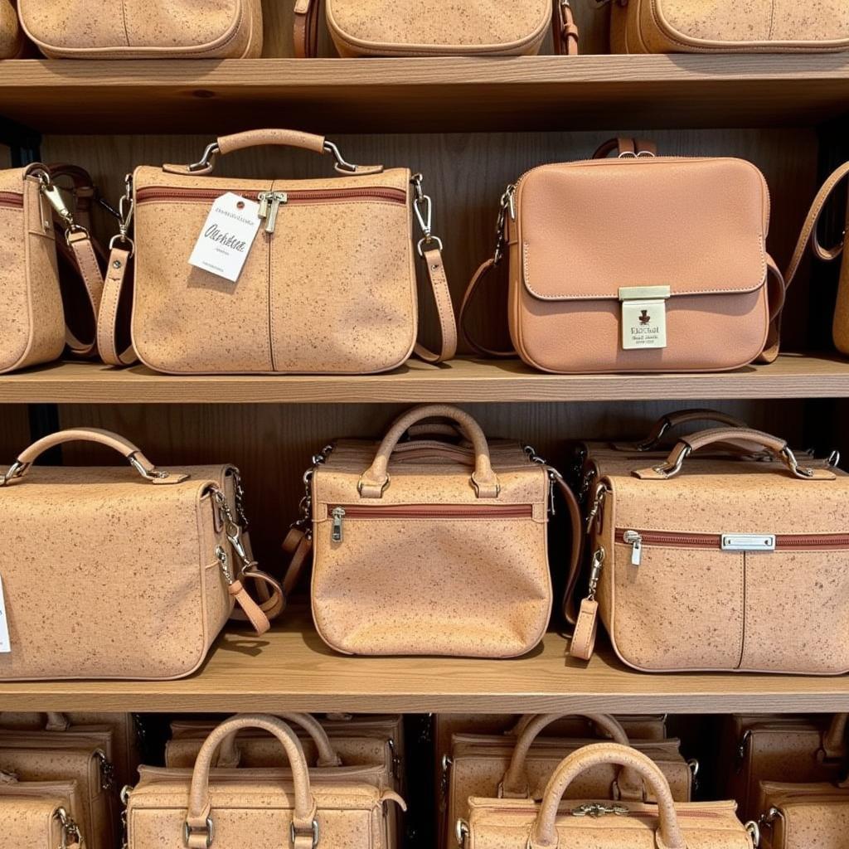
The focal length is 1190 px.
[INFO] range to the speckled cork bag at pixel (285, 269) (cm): 101.8
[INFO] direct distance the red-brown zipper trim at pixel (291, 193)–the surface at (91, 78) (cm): 19.1
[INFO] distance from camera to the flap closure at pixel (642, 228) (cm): 100.8
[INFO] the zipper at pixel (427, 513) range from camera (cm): 104.3
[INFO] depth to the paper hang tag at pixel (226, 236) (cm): 101.5
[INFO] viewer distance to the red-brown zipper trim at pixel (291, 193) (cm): 102.1
